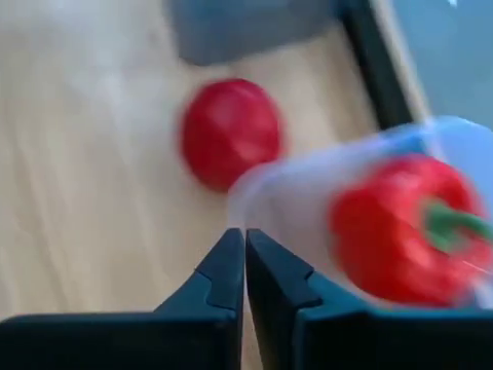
If the image were displayed upside down on a monitor, which of the pepper at [415, 237] or the round red tomato at [230, 122] would a viewer see further up the screen? the pepper
Which way would a fan aimed from the pepper at [415, 237] at the round red tomato at [230, 122] push the air, right or left as seen by the camera? left
Measuring how far the round red tomato at [230, 122] is from the pepper at [415, 237], with the tape's end hooked on the round red tomato at [230, 122], which way does the tape run across the photo: left or right? right
